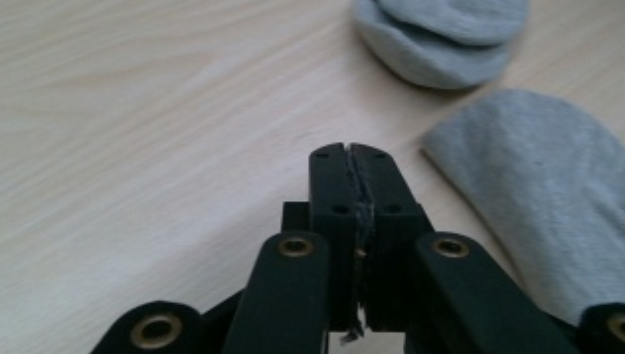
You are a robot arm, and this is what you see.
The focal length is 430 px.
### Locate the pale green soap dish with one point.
not in view

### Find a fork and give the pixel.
not in view

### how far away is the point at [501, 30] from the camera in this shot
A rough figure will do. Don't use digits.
nineteen centimetres

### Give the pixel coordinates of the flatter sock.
[566, 190]

